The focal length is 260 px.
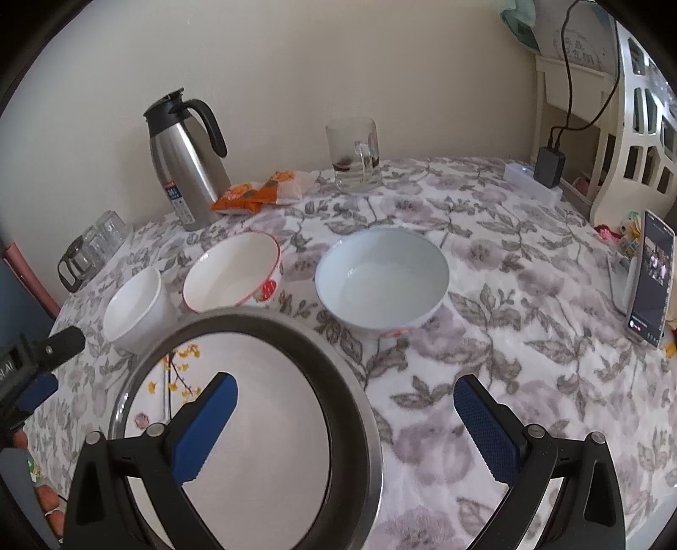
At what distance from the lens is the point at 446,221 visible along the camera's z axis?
32.3 centimetres

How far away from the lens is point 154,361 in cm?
18.3

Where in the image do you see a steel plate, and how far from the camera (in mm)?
[253, 321], 192 mm

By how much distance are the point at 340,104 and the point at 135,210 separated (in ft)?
2.04

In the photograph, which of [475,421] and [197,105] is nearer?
[475,421]

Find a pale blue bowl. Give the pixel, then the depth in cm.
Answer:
[381,279], 24.7 cm

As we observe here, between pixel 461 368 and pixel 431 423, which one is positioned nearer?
pixel 431 423

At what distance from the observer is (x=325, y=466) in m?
0.13

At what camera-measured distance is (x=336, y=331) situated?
24.6 centimetres

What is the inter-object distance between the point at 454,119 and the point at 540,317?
458mm

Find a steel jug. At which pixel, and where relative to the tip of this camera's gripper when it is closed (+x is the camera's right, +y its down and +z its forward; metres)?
(185, 165), offset (-0.276, -0.269, 0.222)

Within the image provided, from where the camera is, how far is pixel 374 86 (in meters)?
0.39

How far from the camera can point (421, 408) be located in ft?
0.61

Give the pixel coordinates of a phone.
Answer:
(650,279)

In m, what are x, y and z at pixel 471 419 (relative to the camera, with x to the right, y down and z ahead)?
(0.051, 0.047, 0.085)

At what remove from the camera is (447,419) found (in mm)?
176

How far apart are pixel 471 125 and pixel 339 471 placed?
0.63 m

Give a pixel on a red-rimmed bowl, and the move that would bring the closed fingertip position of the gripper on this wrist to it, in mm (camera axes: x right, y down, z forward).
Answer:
(228, 275), offset (-143, -65, 170)

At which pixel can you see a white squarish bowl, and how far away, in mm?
[135, 308], 291 mm

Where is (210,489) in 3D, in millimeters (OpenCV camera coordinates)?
(-109, 157, 150)

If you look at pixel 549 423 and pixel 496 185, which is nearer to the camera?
pixel 549 423

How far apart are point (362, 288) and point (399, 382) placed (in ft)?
0.30

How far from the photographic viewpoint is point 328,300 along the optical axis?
21.5 centimetres
